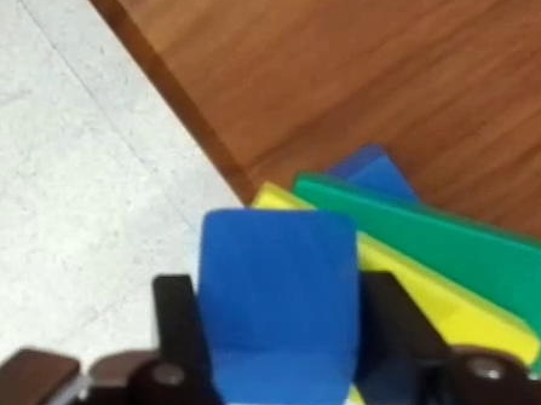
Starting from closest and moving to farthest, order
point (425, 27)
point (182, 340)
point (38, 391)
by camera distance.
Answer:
point (38, 391)
point (182, 340)
point (425, 27)

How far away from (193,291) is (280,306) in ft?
0.053

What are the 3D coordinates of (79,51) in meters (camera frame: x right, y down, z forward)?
(-0.214, -0.170, 0.983)

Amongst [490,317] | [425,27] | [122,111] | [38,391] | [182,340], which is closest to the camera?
[38,391]

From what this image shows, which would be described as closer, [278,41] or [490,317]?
[490,317]

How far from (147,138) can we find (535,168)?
2.605ft

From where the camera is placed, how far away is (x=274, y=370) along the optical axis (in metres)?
0.158

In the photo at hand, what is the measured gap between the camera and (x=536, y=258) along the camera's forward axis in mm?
186

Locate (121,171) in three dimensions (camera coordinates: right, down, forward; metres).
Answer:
(-0.172, -0.037, 1.015)

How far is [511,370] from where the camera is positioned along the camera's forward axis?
0.134 m

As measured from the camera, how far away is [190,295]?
0.505 ft

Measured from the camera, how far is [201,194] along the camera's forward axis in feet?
3.339

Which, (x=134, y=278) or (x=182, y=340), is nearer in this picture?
(x=182, y=340)

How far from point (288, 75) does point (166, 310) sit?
0.105 m

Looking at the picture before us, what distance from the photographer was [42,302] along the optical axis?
1.056 metres

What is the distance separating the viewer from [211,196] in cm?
101.8

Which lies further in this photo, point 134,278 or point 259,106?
point 134,278

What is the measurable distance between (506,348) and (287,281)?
0.045 meters

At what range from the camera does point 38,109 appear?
1000 millimetres

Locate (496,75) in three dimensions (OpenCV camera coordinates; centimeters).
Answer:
(5.6, -3.2, 23.6)

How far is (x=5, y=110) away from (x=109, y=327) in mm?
288

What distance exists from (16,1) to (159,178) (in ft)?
0.836

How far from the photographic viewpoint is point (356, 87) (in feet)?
0.780
